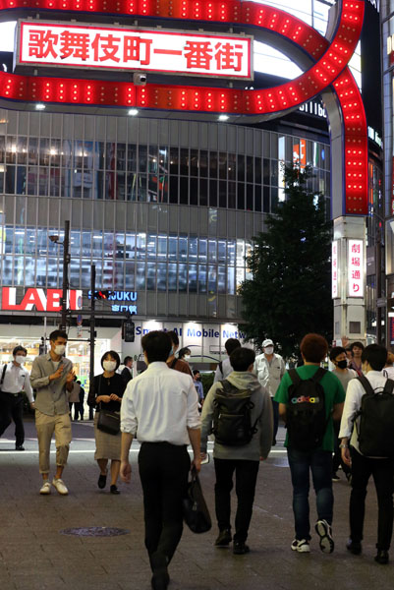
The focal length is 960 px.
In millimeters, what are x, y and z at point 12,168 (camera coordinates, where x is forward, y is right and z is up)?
(63906, -12244, 8369)

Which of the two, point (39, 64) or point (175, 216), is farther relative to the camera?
point (175, 216)

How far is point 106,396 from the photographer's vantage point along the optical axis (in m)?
12.0

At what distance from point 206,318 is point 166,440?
58670 millimetres

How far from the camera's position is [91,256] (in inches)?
2522

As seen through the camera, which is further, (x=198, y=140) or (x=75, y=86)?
(x=198, y=140)

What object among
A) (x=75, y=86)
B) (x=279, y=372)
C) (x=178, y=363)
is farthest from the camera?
(x=75, y=86)

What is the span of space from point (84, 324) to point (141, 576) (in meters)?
54.9

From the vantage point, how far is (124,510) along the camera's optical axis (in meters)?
10.2

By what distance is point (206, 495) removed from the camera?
11.6m

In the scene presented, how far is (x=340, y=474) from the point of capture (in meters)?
14.4

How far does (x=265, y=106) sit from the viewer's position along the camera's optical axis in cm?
2219

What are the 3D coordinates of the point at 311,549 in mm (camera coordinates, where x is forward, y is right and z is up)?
(8125, 969, -2141)

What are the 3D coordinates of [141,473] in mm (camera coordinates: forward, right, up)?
(6359, -363, -1176)

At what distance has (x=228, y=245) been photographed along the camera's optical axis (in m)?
67.0

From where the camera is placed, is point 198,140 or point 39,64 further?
point 198,140

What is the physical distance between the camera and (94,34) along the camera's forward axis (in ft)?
78.3

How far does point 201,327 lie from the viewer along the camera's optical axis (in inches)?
2562

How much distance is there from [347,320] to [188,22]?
863cm

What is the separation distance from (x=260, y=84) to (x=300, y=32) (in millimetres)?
49664

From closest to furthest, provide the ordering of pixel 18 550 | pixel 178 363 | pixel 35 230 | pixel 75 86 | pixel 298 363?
pixel 18 550, pixel 178 363, pixel 75 86, pixel 298 363, pixel 35 230

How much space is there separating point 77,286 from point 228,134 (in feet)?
50.6

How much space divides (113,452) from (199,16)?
15.4 meters
